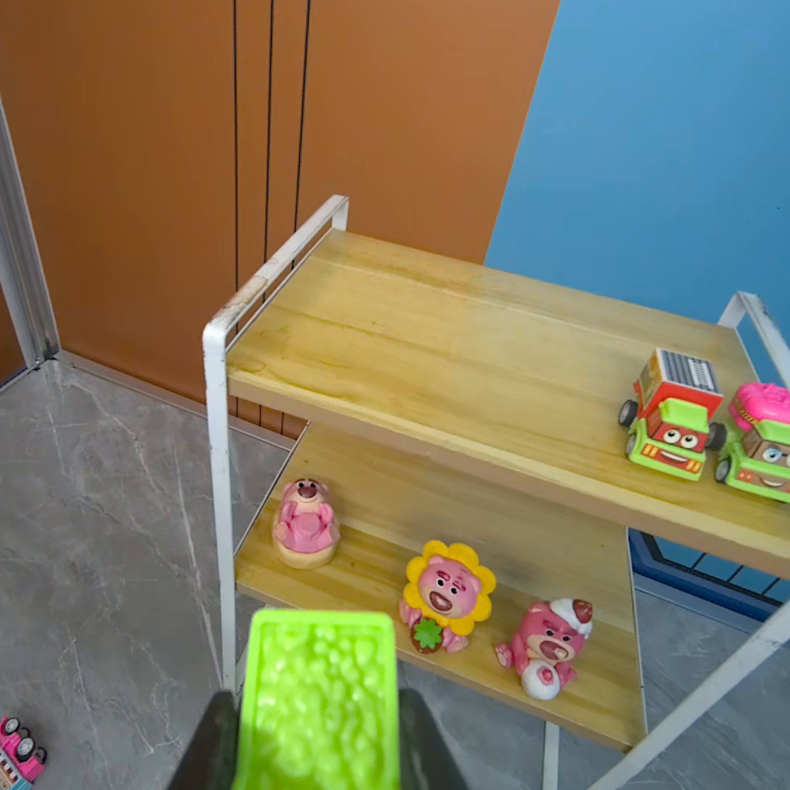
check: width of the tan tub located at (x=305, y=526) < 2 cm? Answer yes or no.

no

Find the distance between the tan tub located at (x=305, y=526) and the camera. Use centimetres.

Around 38.6 cm.

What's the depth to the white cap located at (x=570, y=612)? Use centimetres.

It's about 32.3 cm away.

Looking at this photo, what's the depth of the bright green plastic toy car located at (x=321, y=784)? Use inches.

The bright green plastic toy car located at (x=321, y=784) sits about 3.0 in away.

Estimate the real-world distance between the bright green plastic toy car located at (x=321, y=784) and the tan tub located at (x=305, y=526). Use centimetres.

Roughly 31.1 cm.

